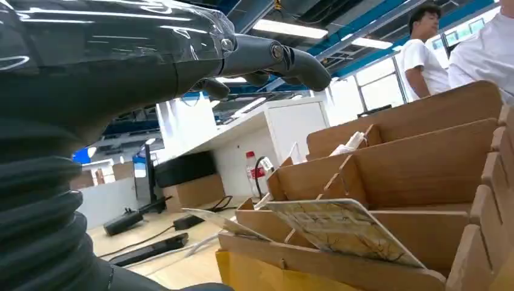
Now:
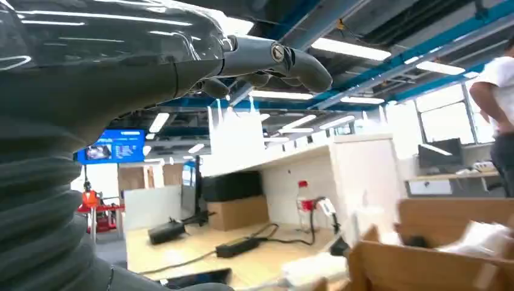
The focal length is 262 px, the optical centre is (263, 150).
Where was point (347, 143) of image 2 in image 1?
[280, 107]
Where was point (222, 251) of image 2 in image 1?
[179, 223]
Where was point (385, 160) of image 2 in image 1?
[316, 121]
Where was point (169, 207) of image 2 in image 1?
[124, 200]
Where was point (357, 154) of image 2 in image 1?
[290, 116]
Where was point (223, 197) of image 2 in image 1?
[179, 180]
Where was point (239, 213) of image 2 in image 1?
[195, 192]
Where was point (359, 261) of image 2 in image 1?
[279, 184]
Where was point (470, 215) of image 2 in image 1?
[349, 132]
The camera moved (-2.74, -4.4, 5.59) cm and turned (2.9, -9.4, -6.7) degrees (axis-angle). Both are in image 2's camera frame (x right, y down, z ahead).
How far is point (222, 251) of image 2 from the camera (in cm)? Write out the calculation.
Same point in image 1: (179, 223)
Lens distortion: small
Corrected for the turn = (179, 223) rotated by (-2.9, 9.4, 6.7) degrees = (215, 227)
Disparity in y = 227 - 251 = -24 px
Pixels from centre = 227 - 150 = 77 px
Depth = (focal length * move down - pixels from centre * move ahead) / disparity = (262 * (-4.4) - 77 * 5.59) / (-24) = (-1152.8 - 430.43) / (-24) = -1583.23 / (-24) = 66.0 cm
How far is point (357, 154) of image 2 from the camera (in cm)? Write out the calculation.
Same point in image 1: (290, 116)
Lens distortion: small
Corrected for the turn = (290, 116) rotated by (-2.9, 9.4, 6.7) degrees = (337, 135)
Disparity in x = 337 - 357 = -20 px
Pixels from centre = 337 - 263 = 74 px
Depth = (focal length * move right - pixels from centre * move ahead) / disparity = (262 * (-2.74) - 74 * 5.59) / (-20) = (-717.88 - 413.66) / (-20) = -1131.54 / (-20) = 56.6 cm
